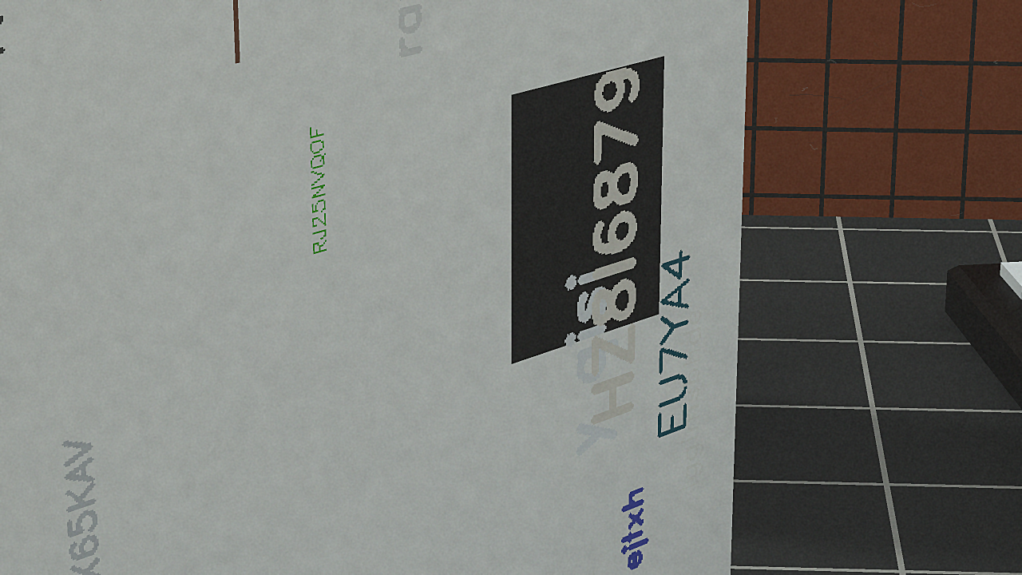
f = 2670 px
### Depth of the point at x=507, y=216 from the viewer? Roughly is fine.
Around 328 mm

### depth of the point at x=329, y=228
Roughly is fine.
Around 309 mm

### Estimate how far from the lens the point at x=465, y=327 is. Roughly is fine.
Around 328 mm

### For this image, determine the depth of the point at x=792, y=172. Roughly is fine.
Around 962 mm

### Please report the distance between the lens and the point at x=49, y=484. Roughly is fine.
Around 291 mm

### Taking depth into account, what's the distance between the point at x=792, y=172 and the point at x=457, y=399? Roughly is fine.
Around 643 mm

